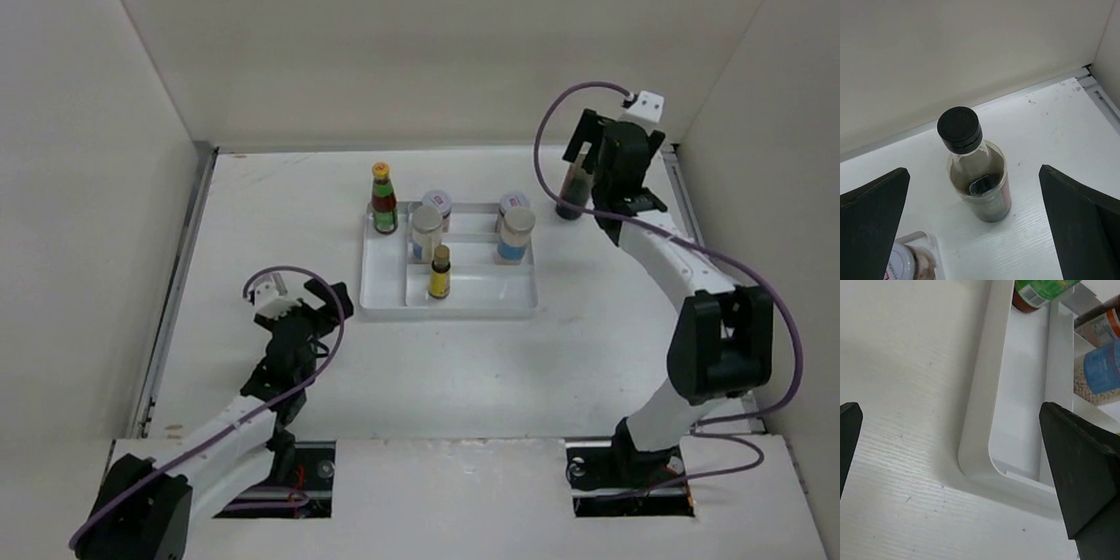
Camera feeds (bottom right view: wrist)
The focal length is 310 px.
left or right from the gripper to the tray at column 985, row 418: right
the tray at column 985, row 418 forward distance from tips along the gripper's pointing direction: 44 millimetres
